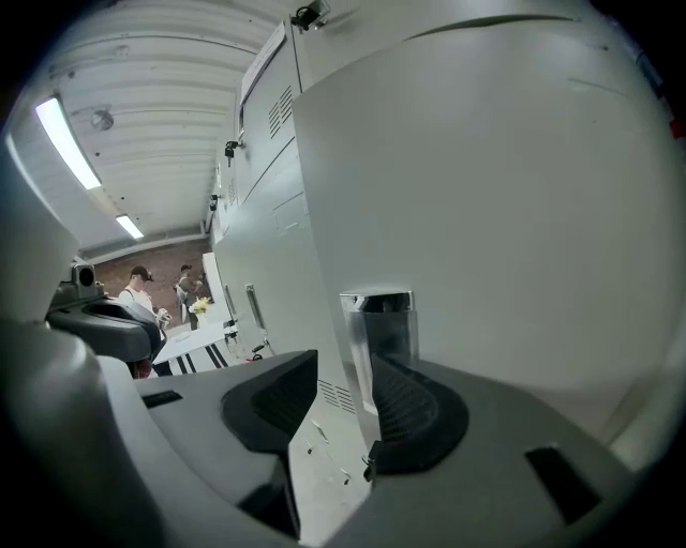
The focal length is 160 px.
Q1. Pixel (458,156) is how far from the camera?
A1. 2.8 in

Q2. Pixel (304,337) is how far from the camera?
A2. 8.9 in

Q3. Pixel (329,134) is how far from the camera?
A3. 4.9 in

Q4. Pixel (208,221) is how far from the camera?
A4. 123.2 in

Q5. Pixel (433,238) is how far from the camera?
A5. 3.5 in

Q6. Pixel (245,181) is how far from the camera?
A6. 11.1 in

